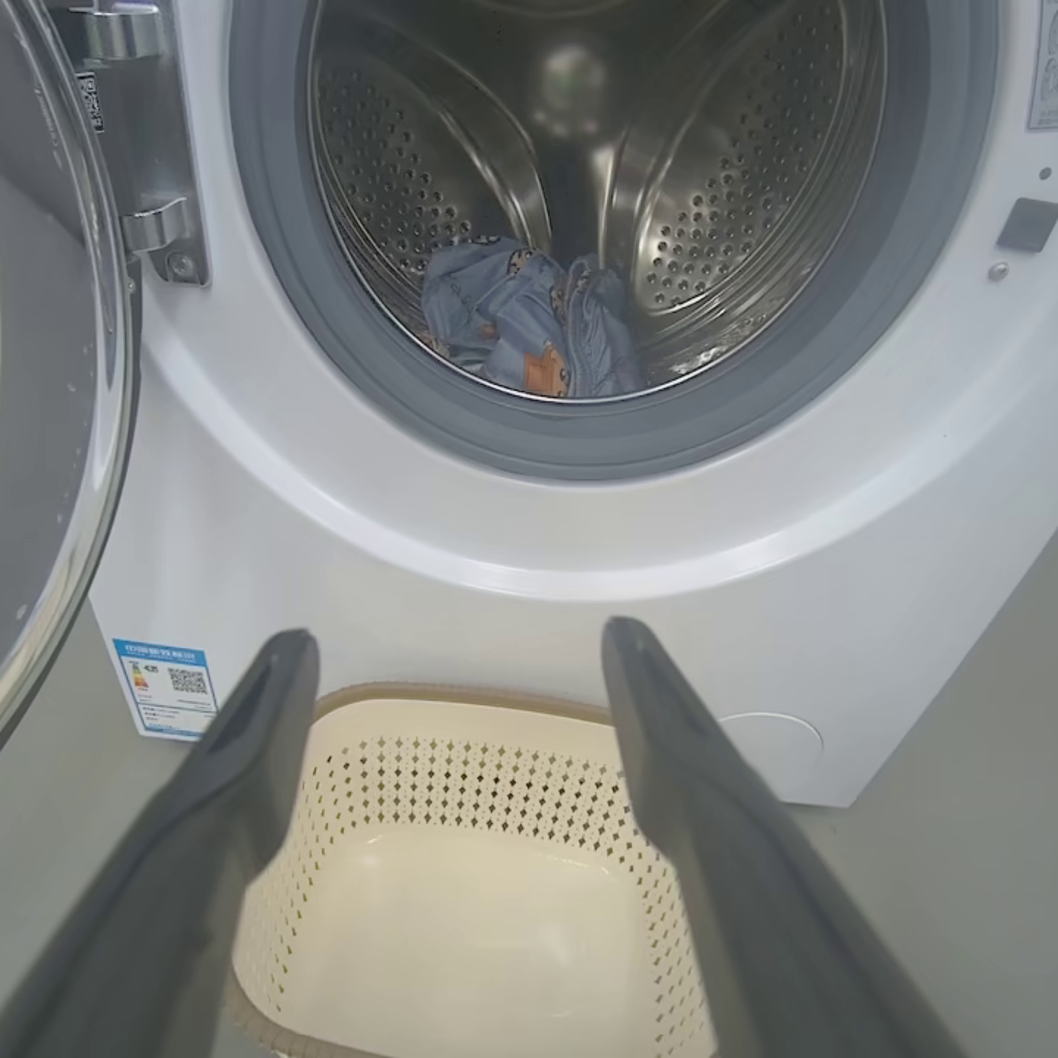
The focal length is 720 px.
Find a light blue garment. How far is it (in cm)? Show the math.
Pixel: (522, 313)
Edges: (424, 295), (632, 339)
Span in the image = √((632 − 424)² + (339 − 295)²) = 213 px
Physical span ≈ 15.8 cm
Distance from the camera = focal length × physical span ÷ span in the image = 720 × 15.8 ÷ 213 = 53.4 cm
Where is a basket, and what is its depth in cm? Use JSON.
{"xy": [463, 930], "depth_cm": 48.0}
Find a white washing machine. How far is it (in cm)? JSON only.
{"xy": [869, 185], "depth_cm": 32.5}
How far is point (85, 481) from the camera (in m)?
0.21
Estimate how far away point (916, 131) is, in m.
0.29
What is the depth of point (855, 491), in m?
0.39
